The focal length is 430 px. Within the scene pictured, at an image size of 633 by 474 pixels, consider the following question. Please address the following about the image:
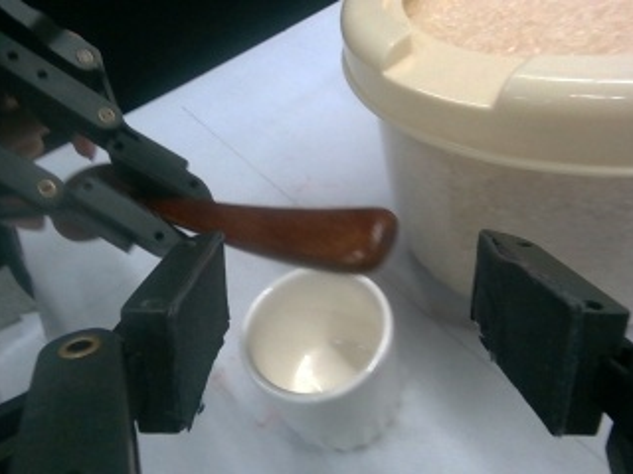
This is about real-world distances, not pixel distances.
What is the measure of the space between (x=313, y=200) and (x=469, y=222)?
17.0cm

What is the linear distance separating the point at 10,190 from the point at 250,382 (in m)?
0.157

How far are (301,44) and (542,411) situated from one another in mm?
508

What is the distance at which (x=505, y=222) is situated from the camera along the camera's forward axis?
160mm

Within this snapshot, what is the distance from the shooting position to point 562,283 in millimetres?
76

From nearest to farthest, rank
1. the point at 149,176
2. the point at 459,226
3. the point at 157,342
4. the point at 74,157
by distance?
1. the point at 157,342
2. the point at 149,176
3. the point at 459,226
4. the point at 74,157

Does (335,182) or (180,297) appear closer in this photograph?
(180,297)

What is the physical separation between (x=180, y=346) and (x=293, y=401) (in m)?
0.096

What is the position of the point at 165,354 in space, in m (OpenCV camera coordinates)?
(-0.025, 0.019, 0.069)

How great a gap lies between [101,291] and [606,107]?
31.7 centimetres

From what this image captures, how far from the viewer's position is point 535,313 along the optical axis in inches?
3.07

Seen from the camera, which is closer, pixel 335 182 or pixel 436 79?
pixel 436 79

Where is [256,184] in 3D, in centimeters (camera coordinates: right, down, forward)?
(-5.0, -4.4, 35.7)

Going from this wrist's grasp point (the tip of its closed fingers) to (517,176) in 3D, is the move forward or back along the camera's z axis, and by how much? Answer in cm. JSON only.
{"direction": "forward", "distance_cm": 2.9}

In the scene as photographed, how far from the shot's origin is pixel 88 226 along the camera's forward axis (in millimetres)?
139

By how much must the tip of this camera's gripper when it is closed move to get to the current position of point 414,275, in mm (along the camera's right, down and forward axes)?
(52, 17, 151)

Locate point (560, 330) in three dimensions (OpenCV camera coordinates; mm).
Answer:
(41, 16, 72)

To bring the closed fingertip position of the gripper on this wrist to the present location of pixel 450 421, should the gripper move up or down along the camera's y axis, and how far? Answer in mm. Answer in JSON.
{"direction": "down", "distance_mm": 81}

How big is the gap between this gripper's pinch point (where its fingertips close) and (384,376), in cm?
7.8

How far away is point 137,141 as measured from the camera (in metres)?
0.149

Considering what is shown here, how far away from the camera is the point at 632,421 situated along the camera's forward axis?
0.215ft

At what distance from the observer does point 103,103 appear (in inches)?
5.86

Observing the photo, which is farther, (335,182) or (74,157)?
(74,157)

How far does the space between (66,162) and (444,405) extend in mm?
424

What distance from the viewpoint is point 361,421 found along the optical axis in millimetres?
180

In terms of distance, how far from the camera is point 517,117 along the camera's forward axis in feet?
0.381

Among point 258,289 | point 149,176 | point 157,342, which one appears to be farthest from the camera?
point 258,289
